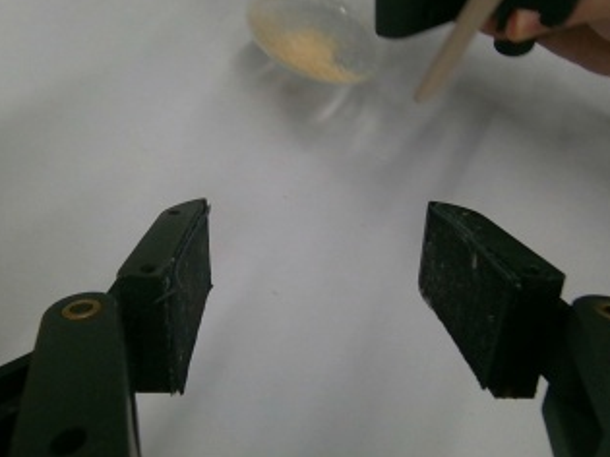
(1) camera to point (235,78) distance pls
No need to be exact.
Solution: Maybe 23cm.
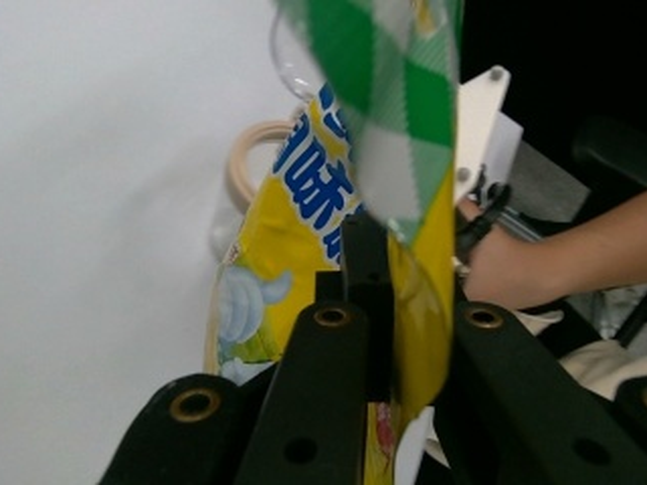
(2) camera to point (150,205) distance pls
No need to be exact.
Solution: Maybe 33cm.
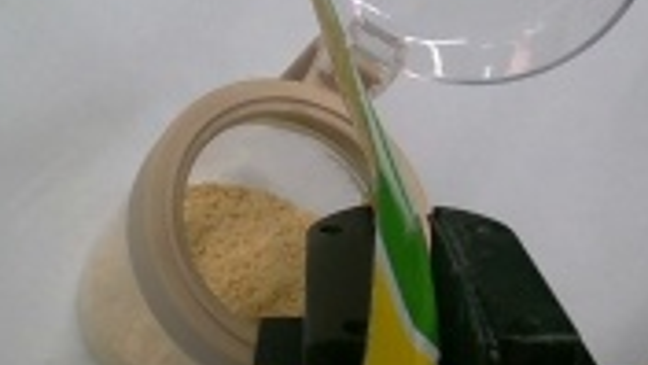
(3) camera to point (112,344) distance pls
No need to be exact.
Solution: Maybe 25cm.
